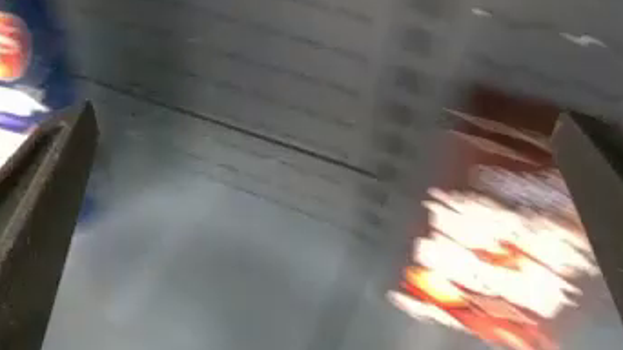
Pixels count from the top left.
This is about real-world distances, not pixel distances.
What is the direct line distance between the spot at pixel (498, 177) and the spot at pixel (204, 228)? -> About 8.2 inches
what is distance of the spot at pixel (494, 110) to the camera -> About 13.6 inches
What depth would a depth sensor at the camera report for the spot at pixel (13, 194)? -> About 3.6 inches
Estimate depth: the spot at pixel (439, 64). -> About 13.3 inches
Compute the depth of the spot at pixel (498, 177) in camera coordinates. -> About 12.4 inches
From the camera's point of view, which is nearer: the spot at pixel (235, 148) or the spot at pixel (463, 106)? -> The spot at pixel (463, 106)
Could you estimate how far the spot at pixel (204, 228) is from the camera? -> About 16.8 inches
